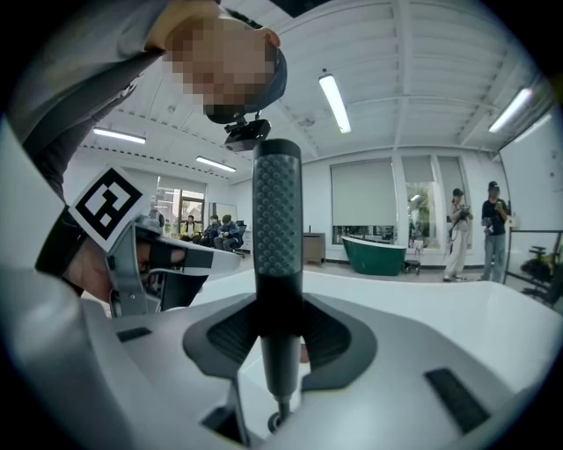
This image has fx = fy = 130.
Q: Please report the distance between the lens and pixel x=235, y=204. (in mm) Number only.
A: 4862
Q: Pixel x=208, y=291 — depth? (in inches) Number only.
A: 19.2
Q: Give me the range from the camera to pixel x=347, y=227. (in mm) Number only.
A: 2979
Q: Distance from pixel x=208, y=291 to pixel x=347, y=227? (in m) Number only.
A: 3.106
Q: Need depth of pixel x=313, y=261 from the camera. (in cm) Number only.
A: 283.6
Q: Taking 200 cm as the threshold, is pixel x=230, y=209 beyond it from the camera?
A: Yes
